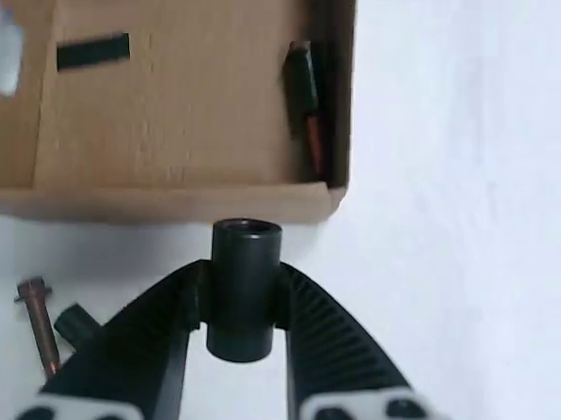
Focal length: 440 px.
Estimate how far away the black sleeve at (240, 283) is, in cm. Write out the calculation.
Real size ≈ 4.3 cm
Endpoints: (233, 361), (247, 219)
Apparent size = √((247 − 233)² + (361 − 219)²) = 143 px
Distance from the camera = focal length × real size / apparent size = 440 × 4.3 / 143 = 13.2 cm
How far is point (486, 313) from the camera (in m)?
0.21
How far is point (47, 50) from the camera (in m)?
0.27
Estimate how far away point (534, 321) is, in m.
0.21
